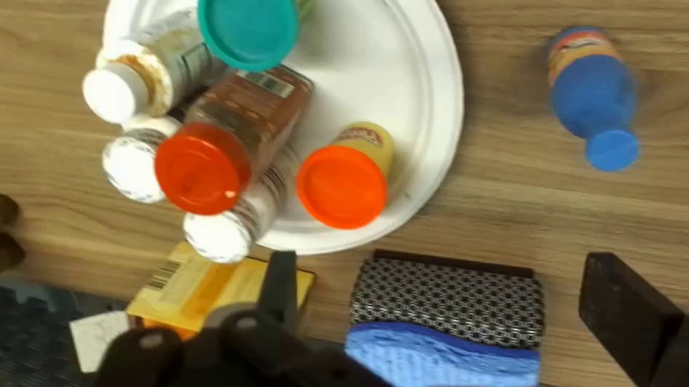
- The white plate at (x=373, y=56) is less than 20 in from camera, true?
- Yes.
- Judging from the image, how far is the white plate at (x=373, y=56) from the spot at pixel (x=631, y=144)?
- 6 in.
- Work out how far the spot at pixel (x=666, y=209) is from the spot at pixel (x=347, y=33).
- 8 in.
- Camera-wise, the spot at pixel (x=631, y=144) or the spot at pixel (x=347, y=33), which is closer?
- The spot at pixel (x=631, y=144).
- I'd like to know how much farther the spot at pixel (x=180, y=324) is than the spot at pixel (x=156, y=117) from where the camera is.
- 3 in.
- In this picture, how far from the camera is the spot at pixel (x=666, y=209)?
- 12 in.
